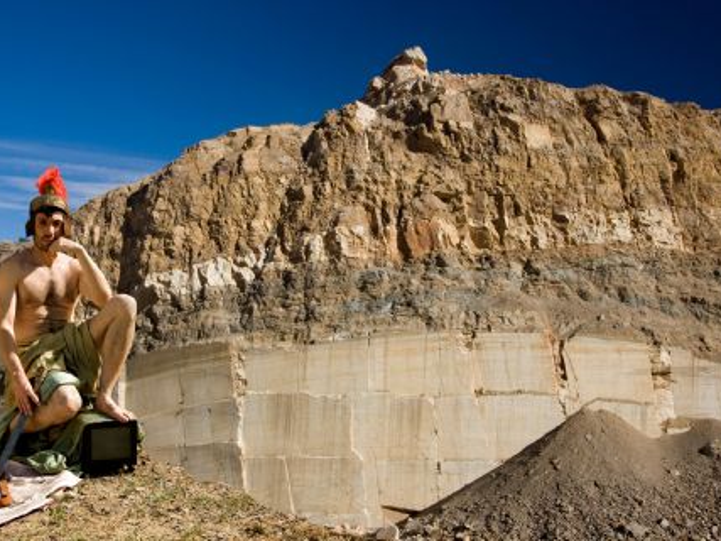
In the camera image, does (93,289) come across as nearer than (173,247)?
Yes

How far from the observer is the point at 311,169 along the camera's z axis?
64.3ft

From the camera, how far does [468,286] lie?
17760mm

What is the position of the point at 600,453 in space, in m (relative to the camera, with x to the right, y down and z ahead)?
(3.98, 3.04, 14.91)

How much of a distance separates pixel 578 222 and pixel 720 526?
7.39 metres

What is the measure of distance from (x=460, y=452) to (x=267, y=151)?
27.3ft

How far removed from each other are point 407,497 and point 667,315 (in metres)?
6.32

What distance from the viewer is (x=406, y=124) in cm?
1978

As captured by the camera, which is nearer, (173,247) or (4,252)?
(173,247)

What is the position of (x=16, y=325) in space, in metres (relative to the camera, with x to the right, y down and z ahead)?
(-3.03, 0.48, 7.92)

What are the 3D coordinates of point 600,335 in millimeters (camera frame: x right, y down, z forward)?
(4538, 1230, 16987)

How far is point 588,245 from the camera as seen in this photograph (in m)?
18.5

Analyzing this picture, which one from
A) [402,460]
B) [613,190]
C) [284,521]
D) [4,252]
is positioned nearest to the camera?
[284,521]

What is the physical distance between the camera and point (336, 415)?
53.5 ft

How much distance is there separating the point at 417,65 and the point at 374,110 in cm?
399

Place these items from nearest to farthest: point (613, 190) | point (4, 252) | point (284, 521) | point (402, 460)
1. point (284, 521)
2. point (402, 460)
3. point (613, 190)
4. point (4, 252)

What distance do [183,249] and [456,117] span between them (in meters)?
6.56

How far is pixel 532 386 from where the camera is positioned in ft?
53.5

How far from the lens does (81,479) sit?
7585mm

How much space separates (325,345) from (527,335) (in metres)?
3.80

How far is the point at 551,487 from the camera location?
14210 mm

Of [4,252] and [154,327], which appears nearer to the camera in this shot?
[154,327]

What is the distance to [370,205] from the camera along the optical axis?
61.7 ft
